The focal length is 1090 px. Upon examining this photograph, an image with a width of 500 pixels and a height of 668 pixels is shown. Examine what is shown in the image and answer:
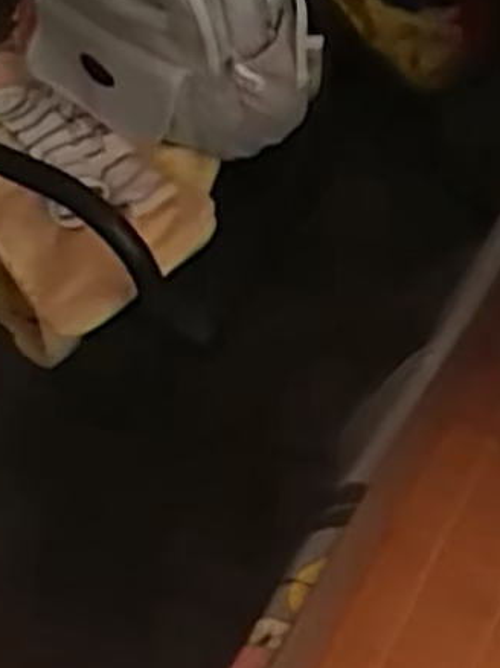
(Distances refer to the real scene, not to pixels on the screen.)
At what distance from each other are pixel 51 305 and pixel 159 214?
0.163m

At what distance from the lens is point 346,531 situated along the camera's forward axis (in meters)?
0.974

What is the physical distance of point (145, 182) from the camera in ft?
4.253

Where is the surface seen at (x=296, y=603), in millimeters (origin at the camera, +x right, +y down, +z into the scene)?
(40, 229, 937)

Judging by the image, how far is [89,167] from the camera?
4.272 ft

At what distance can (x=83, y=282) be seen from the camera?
49.67 inches

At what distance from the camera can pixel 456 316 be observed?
1.149 meters

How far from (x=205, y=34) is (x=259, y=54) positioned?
0.291 ft

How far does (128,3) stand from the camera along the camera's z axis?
1.193 meters

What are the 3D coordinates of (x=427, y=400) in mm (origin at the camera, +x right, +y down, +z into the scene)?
(180, 67, 1103)

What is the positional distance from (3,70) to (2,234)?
0.212 meters

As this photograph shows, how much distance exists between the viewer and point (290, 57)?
1268 mm

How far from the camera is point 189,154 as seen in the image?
1391 millimetres

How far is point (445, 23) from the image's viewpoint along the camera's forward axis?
71.71 inches

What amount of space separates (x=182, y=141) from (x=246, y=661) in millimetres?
689

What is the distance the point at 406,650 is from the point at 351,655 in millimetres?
46

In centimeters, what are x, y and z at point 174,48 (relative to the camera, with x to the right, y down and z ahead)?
(-8.4, -31.9, 121.7)

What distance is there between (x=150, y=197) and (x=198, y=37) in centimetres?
19.0
